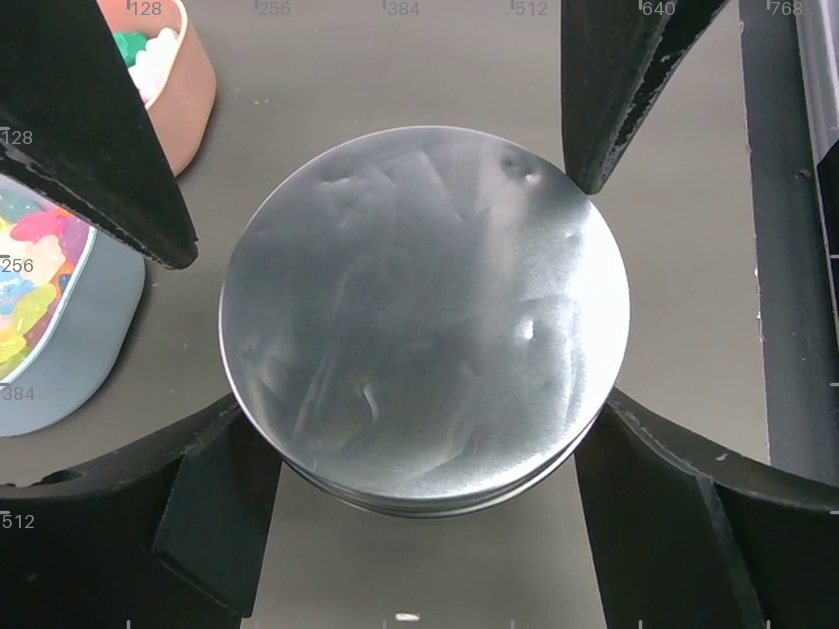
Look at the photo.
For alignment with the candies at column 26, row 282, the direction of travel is left.
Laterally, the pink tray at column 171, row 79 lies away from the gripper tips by eleven centimetres to the left.
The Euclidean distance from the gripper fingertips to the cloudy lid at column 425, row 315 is five centimetres.
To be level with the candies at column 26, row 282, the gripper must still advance six centimetres.
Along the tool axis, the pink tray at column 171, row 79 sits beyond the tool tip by fourteen centimetres.
